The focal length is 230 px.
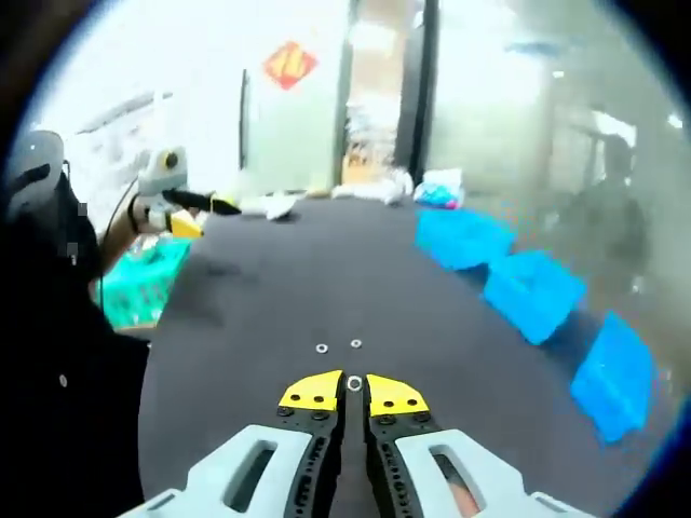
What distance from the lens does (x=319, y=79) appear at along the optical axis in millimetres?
1211

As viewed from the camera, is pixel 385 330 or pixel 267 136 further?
pixel 267 136

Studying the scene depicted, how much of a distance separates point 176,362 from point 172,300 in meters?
0.10

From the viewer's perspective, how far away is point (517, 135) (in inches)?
15.45

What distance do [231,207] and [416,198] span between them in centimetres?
52.4

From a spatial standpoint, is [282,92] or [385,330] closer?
[385,330]

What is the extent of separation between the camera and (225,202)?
27.1 cm

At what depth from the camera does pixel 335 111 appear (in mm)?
1386

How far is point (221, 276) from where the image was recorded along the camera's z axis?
0.897ft

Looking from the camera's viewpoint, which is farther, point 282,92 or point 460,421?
point 282,92

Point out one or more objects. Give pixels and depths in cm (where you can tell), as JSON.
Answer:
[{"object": "teal pack", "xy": [140, 282]}, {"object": "small silver nut", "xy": [353, 383]}, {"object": "dark table", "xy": [270, 291], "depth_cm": 25.9}]

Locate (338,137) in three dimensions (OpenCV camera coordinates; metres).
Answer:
(-0.130, -0.954, 1.500)

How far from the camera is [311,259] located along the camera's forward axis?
0.33m

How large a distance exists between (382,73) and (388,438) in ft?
5.92

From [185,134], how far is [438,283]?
6.263 ft

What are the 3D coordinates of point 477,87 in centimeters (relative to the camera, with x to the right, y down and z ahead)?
(35.6, -52.2, 44.3)

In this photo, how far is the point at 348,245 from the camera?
37.1cm

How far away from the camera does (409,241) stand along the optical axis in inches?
15.91
